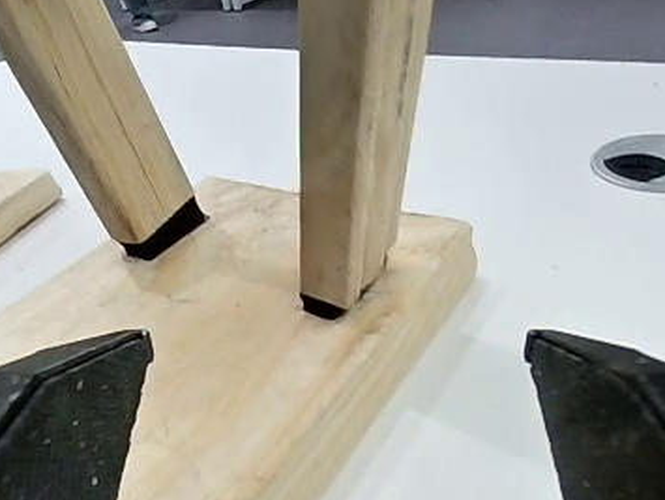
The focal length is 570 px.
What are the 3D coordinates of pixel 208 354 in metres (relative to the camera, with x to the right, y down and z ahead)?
(-0.040, 0.034, 0.184)

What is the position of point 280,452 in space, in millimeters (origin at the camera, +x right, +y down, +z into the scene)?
(-14, 54, 148)

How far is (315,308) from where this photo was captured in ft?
0.630

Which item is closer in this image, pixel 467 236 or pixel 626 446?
pixel 626 446

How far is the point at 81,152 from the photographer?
22.0 cm

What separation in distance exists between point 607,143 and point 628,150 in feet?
0.041

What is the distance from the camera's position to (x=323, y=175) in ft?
0.537

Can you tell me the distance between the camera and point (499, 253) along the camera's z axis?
24.9cm

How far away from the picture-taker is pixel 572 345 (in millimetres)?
78

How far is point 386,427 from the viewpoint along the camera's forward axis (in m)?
0.181

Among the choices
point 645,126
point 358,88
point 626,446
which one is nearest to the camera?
point 626,446

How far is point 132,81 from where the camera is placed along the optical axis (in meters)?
0.235

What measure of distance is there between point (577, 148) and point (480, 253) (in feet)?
0.347

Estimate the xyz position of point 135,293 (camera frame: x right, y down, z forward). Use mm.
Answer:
(-77, 17, 223)

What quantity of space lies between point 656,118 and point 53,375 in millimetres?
345

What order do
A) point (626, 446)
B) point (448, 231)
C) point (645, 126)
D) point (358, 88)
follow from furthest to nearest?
1. point (645, 126)
2. point (448, 231)
3. point (358, 88)
4. point (626, 446)

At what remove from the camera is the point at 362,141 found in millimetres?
157

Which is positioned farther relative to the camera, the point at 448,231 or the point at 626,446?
the point at 448,231

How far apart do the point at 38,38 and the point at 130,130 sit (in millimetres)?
42

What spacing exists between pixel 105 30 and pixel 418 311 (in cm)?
15.7

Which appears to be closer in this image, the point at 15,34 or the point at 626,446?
the point at 626,446

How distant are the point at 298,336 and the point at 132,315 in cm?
6.8

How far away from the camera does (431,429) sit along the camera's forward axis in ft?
0.588
